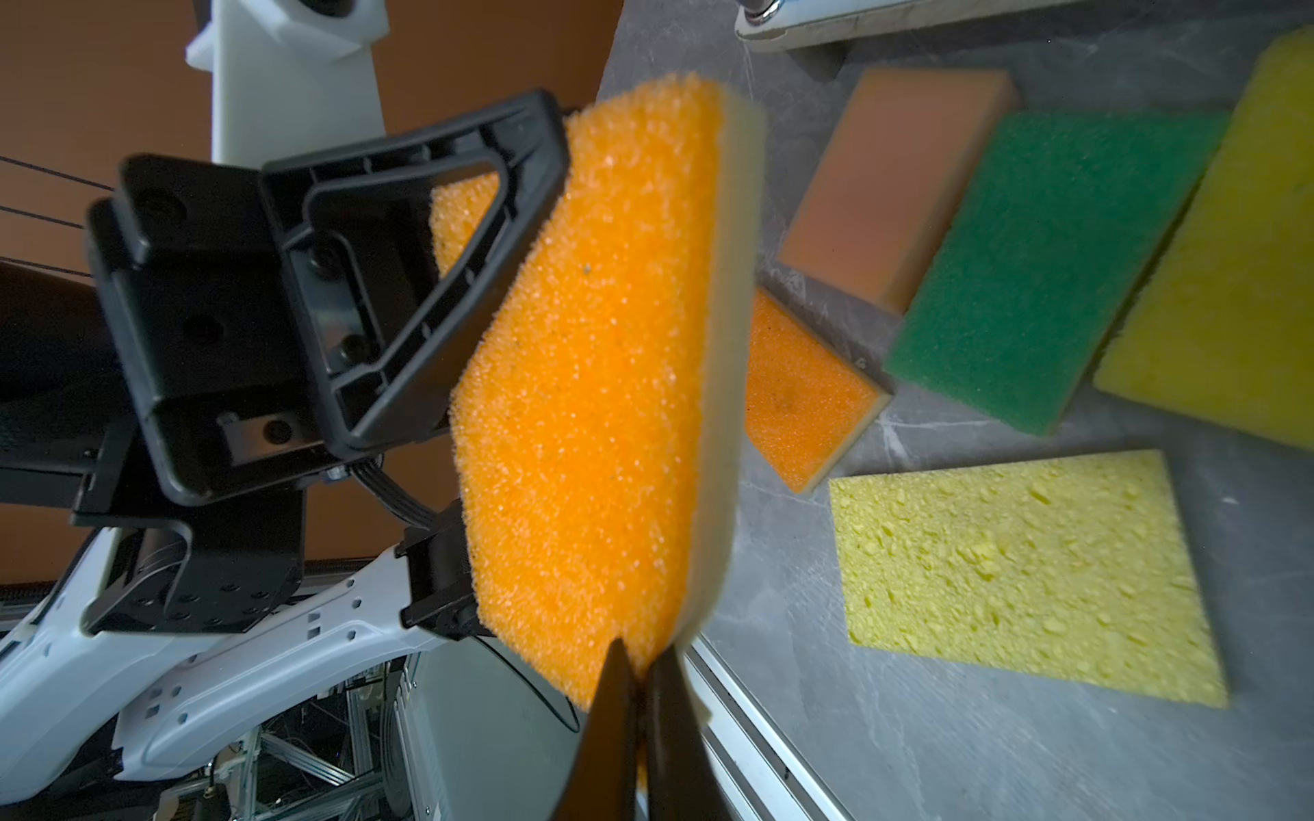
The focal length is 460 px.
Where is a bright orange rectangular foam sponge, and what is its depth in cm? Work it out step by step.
Pixel: (599, 391)
Edges: (573, 700), (623, 95)
Apparent size = sqrt((623 - 573)**2 + (700 - 95)**2) = 607 px
True size ~ 11.0 cm
Distance from the camera = focal length * true size / apparent size = 460 * 11.0 / 607 = 8.3 cm
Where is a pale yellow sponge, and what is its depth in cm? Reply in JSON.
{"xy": [1024, 566], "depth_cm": 18.2}
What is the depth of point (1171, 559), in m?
0.154
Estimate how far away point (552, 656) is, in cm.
10.4
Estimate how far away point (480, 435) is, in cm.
10.8
